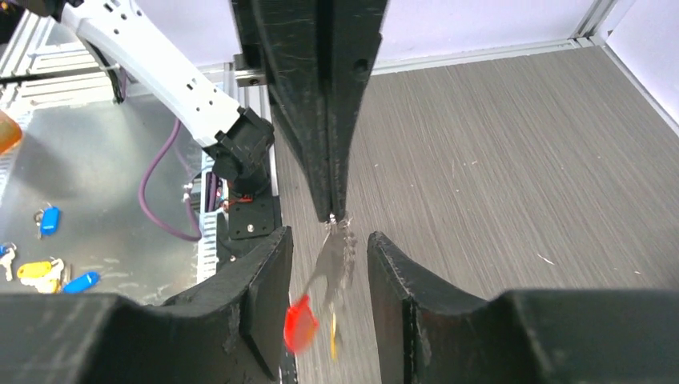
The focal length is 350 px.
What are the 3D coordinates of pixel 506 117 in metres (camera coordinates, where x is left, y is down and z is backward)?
(-0.316, -0.146, -0.636)

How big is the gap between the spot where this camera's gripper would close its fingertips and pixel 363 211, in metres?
0.40

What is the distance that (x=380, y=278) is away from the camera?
0.10 meters

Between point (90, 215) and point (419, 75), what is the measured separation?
646 mm

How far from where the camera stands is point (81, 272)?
50.5cm

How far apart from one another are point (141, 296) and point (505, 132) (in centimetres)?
64.7

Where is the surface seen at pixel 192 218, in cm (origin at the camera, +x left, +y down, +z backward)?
(22.5, 3.5, -54.4)

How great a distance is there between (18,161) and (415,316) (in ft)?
2.64

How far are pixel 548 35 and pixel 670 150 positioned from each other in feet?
1.19

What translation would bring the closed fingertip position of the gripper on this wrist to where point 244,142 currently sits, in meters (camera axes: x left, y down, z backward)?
(0.115, -0.089, -0.302)

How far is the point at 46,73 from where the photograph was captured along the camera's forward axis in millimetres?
729

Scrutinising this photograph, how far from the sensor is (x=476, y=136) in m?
0.61

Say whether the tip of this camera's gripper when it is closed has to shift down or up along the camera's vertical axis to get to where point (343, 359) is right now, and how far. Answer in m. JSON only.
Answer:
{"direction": "down", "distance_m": 0.191}

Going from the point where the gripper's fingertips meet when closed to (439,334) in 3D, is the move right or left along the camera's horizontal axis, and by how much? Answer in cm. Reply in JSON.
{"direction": "right", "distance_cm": 1.8}

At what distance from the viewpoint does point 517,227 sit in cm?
52.5

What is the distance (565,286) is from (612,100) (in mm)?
403

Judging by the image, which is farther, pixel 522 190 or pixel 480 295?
pixel 522 190

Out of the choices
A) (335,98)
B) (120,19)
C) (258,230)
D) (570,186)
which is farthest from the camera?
(570,186)

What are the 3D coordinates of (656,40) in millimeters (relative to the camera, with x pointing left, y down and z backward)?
(-606, -294, -648)

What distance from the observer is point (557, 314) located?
0.03 m

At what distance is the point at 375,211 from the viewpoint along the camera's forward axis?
0.55 m

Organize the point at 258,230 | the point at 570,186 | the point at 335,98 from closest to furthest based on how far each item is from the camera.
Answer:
1. the point at 335,98
2. the point at 258,230
3. the point at 570,186

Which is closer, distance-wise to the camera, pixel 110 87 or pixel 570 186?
pixel 570 186

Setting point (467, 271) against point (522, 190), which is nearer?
point (467, 271)

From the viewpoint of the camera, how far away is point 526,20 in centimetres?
74.7

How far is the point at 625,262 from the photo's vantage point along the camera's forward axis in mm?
493

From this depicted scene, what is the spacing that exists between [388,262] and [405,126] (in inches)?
22.03
